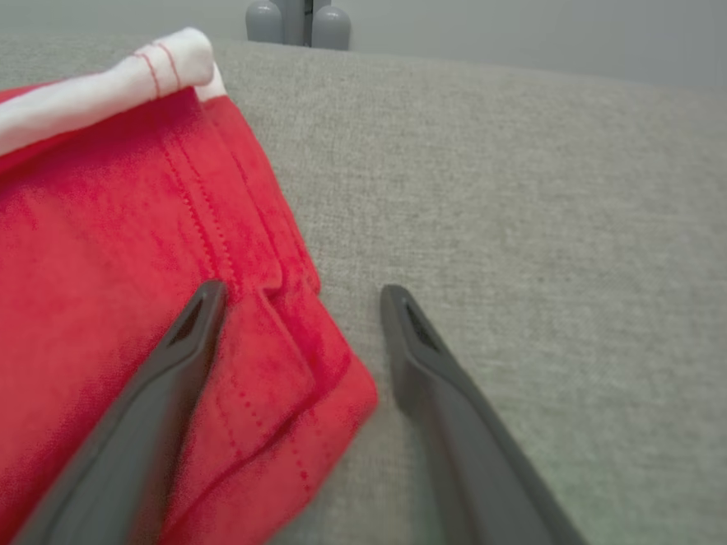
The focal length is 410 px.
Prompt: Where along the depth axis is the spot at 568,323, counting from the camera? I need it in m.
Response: Around 0.100 meters.

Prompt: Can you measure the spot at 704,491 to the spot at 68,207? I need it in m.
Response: Around 0.156 meters.

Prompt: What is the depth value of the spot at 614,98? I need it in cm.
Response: Around 15.8 centimeters.

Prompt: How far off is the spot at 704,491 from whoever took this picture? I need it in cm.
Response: Around 8.3 centimeters.

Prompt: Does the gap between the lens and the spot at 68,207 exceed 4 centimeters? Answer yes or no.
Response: Yes.

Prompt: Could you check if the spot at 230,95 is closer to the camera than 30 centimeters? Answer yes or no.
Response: Yes.

